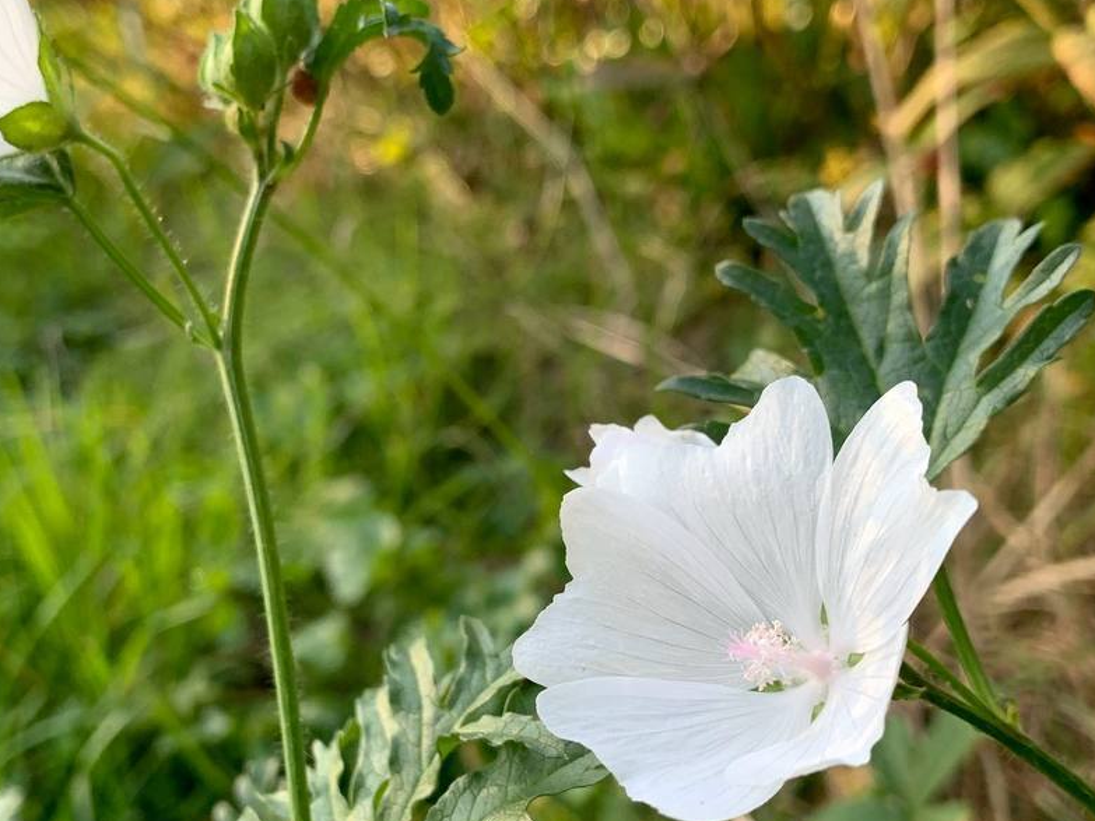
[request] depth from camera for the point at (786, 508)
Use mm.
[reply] 225 mm
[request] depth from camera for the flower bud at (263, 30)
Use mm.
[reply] 247 mm
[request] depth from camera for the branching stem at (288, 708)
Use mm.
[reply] 245 mm
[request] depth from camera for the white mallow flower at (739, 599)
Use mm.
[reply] 229 mm
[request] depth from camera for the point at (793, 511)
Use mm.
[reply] 225 mm
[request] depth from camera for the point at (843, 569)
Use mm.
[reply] 221 mm
